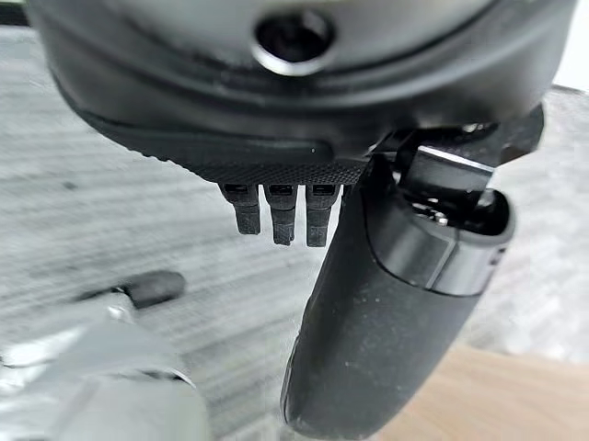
pixel (45,205) depth value: 47 centimeters
camera depth of pixel (573,409): 41 centimeters
camera range to pixel (75,218): 49 centimeters
spatial distance pixel (45,205) to pixel (167,307): 27 centimeters
lens-to-pixel (167,307) distance: 57 centimeters
pixel (98,291) camera depth: 51 centimeters
pixel (74,236) rearward offset from pixel (369,158): 43 centimeters
line length pixel (573,409) to pixel (369,158): 58 centimeters
